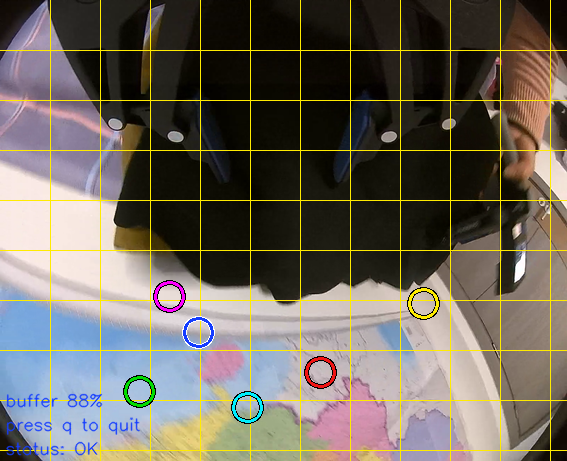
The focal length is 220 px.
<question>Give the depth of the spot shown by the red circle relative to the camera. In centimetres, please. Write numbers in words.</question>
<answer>Seventeen centimetres.</answer>
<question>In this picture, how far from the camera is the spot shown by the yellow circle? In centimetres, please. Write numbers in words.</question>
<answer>Fifty-seven centimetres.</answer>
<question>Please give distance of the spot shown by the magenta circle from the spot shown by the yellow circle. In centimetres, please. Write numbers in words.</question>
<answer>Seventy-one centimetres.</answer>
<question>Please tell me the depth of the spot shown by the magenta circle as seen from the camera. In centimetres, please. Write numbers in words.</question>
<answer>Fourteen centimetres.</answer>
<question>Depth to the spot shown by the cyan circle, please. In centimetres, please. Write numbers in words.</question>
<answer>Eleven centimetres.</answer>
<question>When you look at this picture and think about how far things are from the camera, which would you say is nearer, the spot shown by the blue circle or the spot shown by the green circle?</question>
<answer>The spot shown by the green circle.</answer>
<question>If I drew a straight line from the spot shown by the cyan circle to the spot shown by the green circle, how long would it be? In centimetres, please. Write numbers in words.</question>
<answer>Seven centimetres.</answer>
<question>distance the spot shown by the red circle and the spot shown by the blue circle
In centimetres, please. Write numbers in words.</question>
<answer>Twelve centimetres.</answer>
